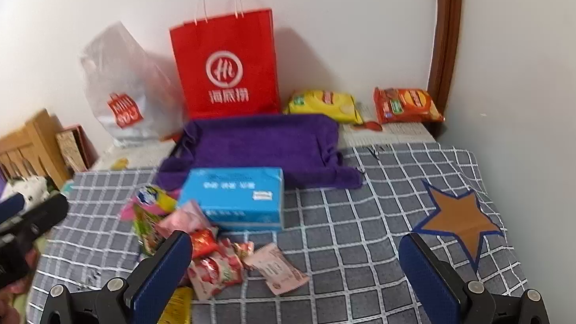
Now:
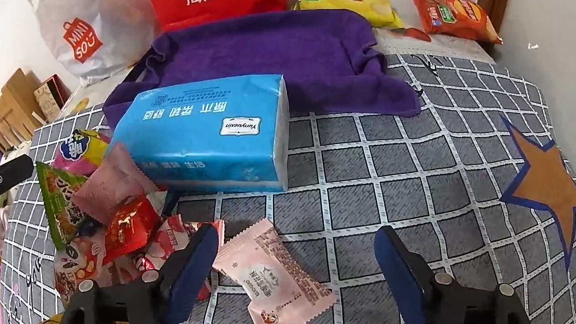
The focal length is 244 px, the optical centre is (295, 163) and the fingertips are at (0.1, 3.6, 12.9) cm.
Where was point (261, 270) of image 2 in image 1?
[273, 263]
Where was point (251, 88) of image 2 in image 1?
[266, 176]
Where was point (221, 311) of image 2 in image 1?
[251, 287]
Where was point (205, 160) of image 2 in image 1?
[245, 211]
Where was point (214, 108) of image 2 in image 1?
[248, 186]
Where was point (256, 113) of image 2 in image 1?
[269, 189]
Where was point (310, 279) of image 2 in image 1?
[297, 269]
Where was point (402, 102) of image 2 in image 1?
[351, 181]
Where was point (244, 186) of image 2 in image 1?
[261, 226]
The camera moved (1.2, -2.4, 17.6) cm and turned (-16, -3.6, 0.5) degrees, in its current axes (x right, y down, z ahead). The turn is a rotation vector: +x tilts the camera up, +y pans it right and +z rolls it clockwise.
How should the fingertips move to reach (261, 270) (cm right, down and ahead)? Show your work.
Same point in image 1: (273, 263)
Lens distortion: small
Without the rotation = (273, 263) rotated by (16, 3.6, -0.5) degrees = (290, 190)
Disparity in y = 190 - 270 = -80 px
Pixels from centre = 190 - 163 = 27 px
Depth = (focal length * move down - pixels from centre * move ahead) / disparity = (244 * (-2.4) - 27 * 17.6) / (-80) = (-585.6 - 475.2) / (-80) = -1060.8 / (-80) = 13.3 cm
Right of the camera ≈ -2.0 cm
Down from the camera ≈ 6.3 cm
Offset = (right, down, depth) - fingertips = (-2.0, 6.3, 13.3) - (0.1, 3.6, 12.9) = (-2.1, 2.7, 0.4) cm
Between the fingers? no
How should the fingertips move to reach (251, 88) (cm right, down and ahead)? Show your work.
Same point in image 1: (266, 176)
Lens distortion: small
Without the rotation = (266, 176) rotated by (16, 3.6, -0.5) degrees = (281, 107)
Disparity in x = 281 - 251 = 30 px
Pixels from centre = 281 - 295 = -14 px
Depth = (focal length * move right - pixels from centre * move ahead) / disparity = (244 * 1.2 - (-14) * 17.6) / 30 = (292.8 - (-246.4)) / 30 = 539.2 / 30 = 18.0 cm
Right of the camera ≈ -3.4 cm
Down from the camera ≈ -5.7 cm
Offset = (right, down, depth) - fingertips = (-3.4, -5.7, 18.0) - (0.1, 3.6, 12.9) = (-3.5, -9.3, 5.1) cm
Between the fingers? no
